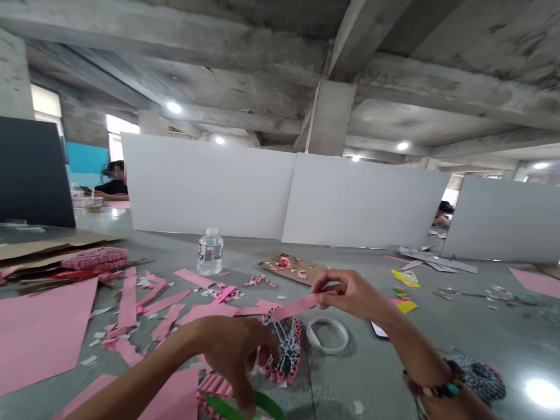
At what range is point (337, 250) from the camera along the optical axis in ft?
3.198

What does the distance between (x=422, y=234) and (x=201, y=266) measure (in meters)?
1.183

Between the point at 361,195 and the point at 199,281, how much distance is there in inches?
32.73

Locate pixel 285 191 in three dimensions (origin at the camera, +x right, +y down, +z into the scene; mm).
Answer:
(35, -120, 903)

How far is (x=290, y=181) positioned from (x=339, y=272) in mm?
678

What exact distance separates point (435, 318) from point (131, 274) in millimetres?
944

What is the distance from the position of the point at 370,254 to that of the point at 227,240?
0.772 metres

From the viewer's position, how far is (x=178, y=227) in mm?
1085

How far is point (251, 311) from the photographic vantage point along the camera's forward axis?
1.541 feet

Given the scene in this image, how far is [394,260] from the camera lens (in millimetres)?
871

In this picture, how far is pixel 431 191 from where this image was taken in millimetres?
902

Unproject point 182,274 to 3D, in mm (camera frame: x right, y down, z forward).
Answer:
(-315, 283, 647)

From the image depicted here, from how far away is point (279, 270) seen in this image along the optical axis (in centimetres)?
68.0

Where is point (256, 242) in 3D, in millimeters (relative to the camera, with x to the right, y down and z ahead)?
(-119, 233, 1004)

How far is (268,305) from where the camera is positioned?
0.498 meters

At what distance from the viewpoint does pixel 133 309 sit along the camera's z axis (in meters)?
0.481

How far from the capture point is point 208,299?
1.690 ft

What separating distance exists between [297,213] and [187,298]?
0.606 m
